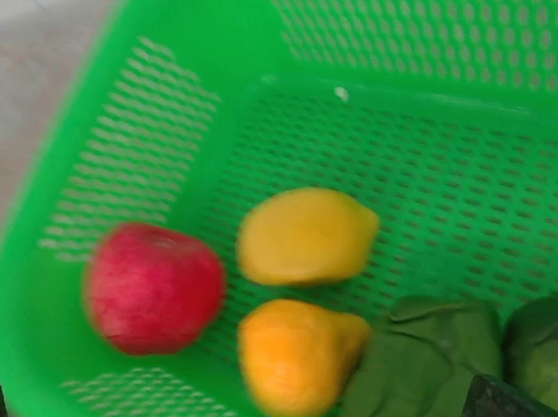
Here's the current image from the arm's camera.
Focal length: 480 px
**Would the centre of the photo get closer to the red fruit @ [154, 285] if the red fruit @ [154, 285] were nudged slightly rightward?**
yes

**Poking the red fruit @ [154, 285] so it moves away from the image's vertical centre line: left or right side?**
right

